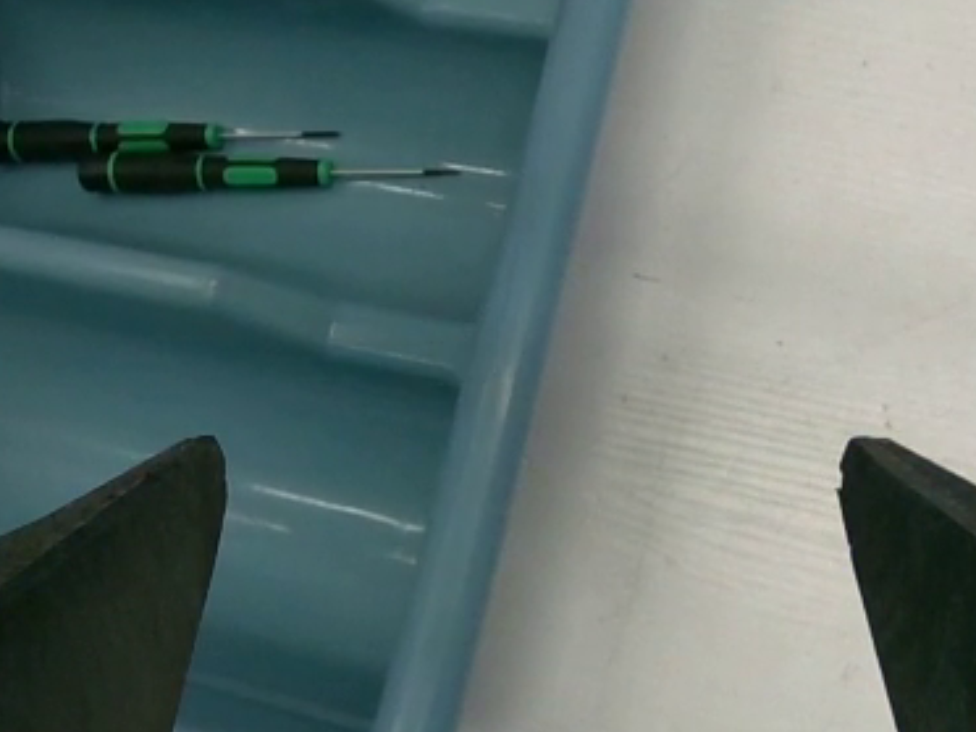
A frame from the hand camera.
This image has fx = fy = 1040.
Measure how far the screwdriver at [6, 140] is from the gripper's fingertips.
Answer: Roughly 0.340 meters.
